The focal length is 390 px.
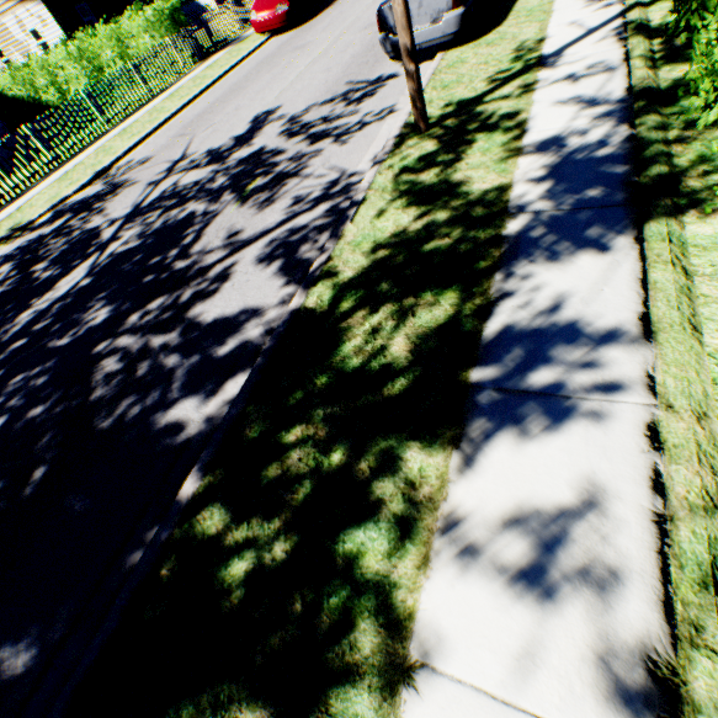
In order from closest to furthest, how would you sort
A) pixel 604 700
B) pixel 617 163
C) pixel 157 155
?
pixel 604 700
pixel 617 163
pixel 157 155

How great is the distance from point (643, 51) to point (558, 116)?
1.86m

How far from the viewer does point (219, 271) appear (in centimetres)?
553

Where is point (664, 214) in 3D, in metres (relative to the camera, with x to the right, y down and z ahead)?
(2.72, -1.29, 3.49)

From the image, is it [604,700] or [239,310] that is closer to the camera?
[604,700]

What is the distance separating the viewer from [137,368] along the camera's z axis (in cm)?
469

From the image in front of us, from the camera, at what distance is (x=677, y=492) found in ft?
7.17

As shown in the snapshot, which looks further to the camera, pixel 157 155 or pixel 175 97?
pixel 175 97

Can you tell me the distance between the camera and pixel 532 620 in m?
2.05

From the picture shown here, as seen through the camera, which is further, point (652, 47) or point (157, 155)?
point (157, 155)

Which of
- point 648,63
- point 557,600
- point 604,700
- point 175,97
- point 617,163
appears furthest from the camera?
point 175,97

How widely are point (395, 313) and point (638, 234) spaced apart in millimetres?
2232

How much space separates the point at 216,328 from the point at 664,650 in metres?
4.59

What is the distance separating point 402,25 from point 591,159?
298 cm

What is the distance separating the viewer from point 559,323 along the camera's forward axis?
3.13 m

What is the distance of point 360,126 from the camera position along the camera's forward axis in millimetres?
7294

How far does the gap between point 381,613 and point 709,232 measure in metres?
3.99

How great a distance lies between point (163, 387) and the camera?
14.2 feet

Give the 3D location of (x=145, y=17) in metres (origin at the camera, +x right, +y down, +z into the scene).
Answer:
(-8.65, -13.86, 16.00)

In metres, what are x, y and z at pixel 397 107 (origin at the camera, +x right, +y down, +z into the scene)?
(0.71, -4.69, 7.31)

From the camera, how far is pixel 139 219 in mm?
7712

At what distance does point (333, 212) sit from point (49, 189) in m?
10.4

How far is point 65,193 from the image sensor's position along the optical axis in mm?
10297
